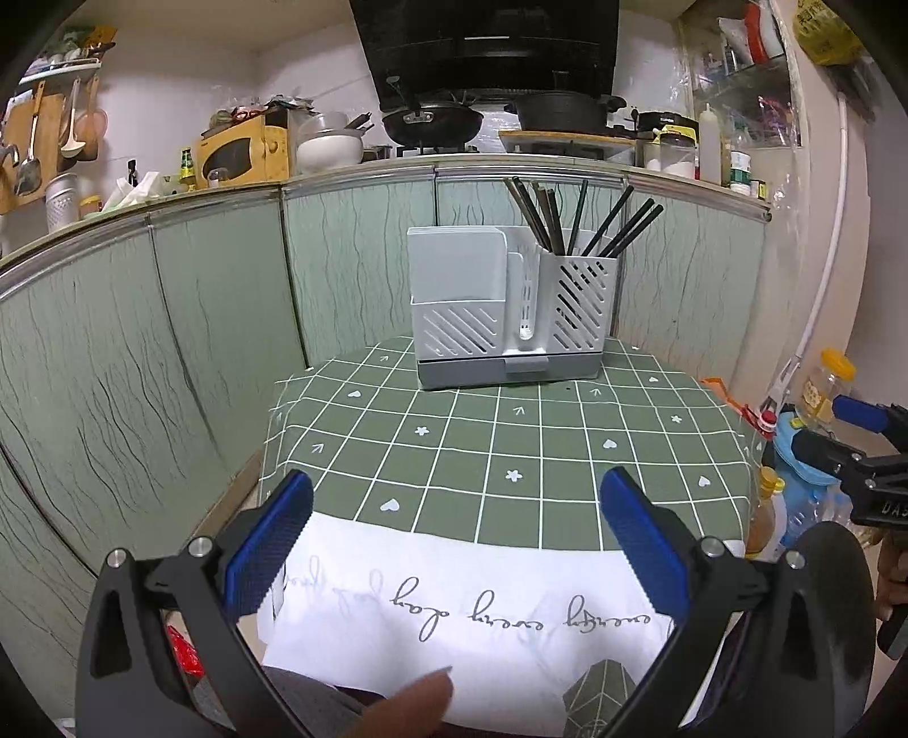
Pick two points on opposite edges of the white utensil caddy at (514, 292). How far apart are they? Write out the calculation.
Real size: about 19.8 cm
Edge pixels: (511, 226), (520, 383)
Apparent size = sqrt((520 - 511)^2 + (383 - 226)^2) = 157 px
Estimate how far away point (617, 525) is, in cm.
9.4
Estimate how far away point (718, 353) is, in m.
0.78
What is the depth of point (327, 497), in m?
0.28
